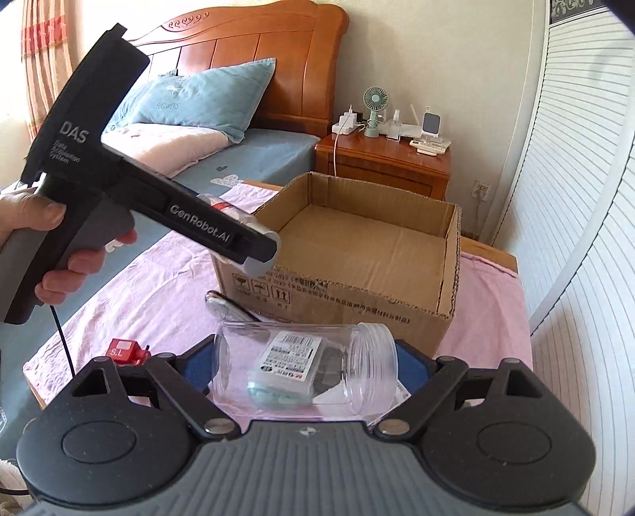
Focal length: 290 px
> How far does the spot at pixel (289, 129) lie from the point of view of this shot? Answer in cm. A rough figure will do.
Somewhere near 114 centimetres.
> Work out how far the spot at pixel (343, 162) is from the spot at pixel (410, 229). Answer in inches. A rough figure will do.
Roughly 24 inches.
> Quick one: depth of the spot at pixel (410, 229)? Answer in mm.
The spot at pixel (410, 229) sits about 447 millimetres away.
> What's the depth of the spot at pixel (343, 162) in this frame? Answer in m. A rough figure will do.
Estimated at 0.96 metres.
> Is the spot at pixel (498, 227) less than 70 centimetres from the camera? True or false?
false
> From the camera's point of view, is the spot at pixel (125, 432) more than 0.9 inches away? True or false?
true
